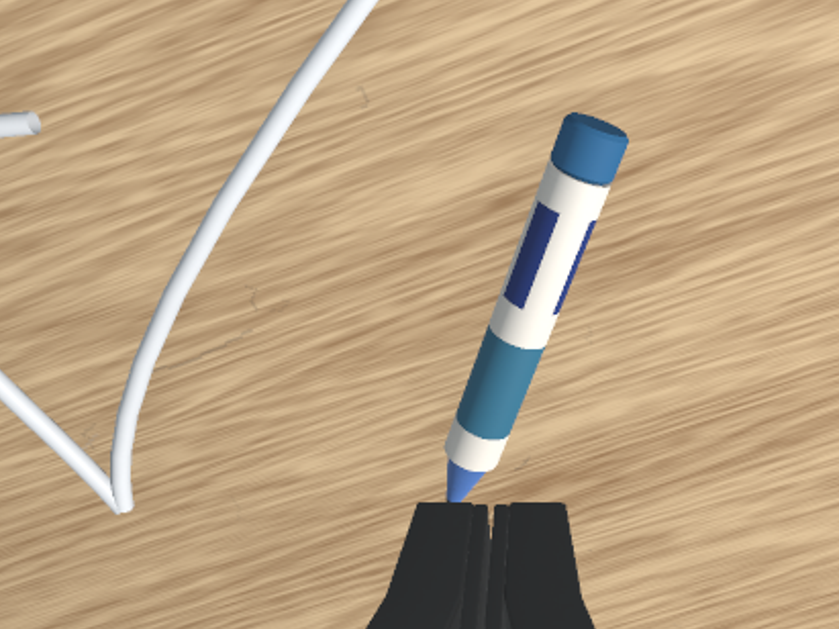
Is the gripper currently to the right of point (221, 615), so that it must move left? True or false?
True.

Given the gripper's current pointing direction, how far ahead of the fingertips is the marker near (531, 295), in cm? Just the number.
6.3

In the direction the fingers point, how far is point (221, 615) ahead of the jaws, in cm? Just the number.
5.5

